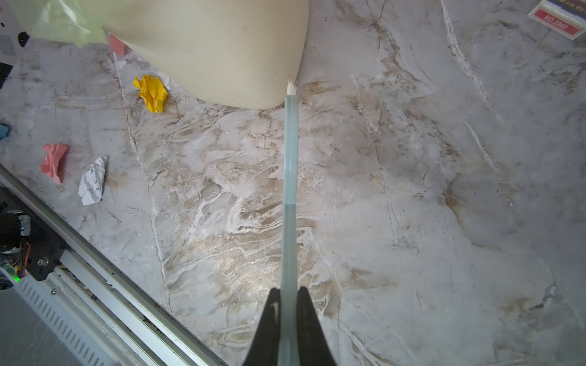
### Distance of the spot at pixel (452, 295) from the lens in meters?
I'd estimate 0.246 meters.

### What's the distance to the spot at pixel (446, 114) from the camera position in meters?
The depth is 0.271 meters.

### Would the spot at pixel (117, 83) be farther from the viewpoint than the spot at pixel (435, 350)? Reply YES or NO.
YES

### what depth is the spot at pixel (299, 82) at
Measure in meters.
About 0.313 meters from the camera.

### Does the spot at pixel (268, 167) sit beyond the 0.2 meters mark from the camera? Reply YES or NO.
YES

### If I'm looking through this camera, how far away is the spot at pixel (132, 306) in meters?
I'd estimate 0.325 meters.

